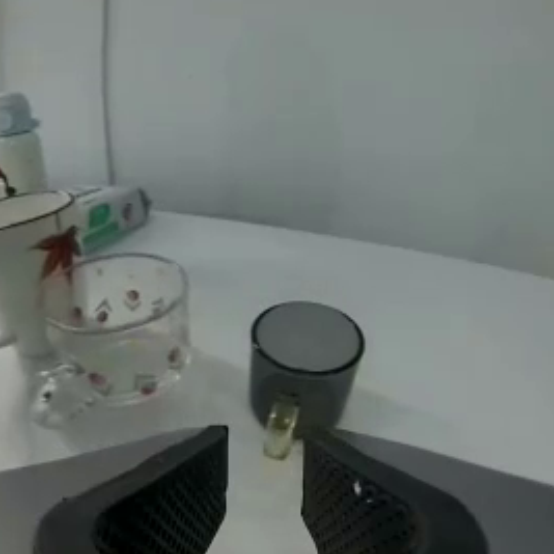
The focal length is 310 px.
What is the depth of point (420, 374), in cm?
19.1
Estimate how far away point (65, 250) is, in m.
0.164
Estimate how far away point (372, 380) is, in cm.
18.7
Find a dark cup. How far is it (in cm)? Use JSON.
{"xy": [306, 357], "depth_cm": 13.1}
